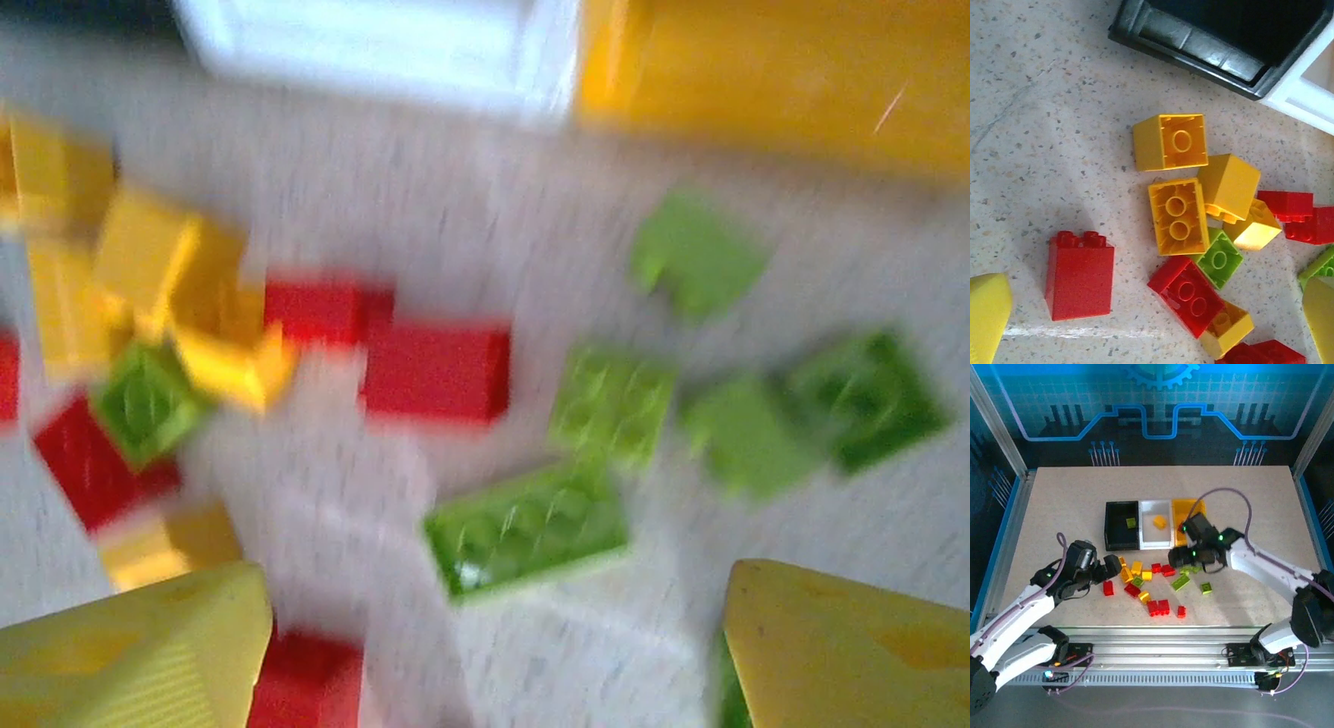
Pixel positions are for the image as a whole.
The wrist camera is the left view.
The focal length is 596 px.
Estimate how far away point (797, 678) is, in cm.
7.3
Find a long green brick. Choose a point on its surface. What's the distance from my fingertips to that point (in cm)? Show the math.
Where the fingertips would meet: pixel (496, 590), depth ≈ 9.3 cm
Long green brick: pixel (526, 525), depth ≈ 19.3 cm
Forward = object depth - fingertip depth = 19.3 - 9.3 = 10.0 cm
Right of the fingertips ≈ 1.1 cm
Down from the fingertips ≈ 1.6 cm
Distance = √(forward² + right² + down²) = √(10.0² + 1.1² + 1.6²) = 10.2 cm
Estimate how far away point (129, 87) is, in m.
0.230
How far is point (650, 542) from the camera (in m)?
0.194
